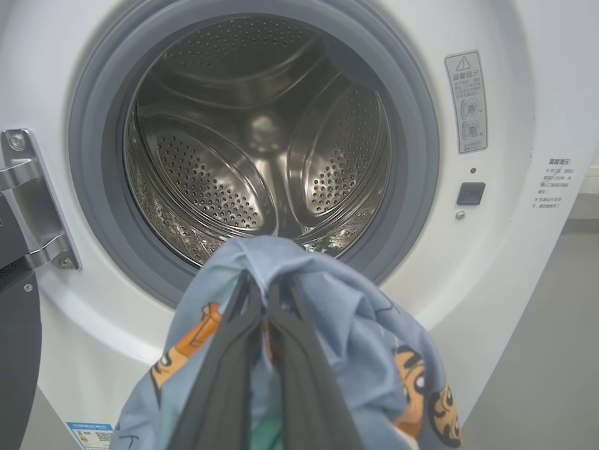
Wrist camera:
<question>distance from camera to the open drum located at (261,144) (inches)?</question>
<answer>22.8in</answer>
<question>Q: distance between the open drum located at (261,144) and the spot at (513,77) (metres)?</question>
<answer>0.414m</answer>
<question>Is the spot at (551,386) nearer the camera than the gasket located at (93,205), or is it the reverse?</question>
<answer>the gasket located at (93,205)</answer>
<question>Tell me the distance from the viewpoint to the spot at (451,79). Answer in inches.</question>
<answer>9.8in</answer>
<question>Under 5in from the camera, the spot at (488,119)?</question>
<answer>no</answer>
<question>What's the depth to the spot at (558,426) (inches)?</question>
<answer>21.8in</answer>
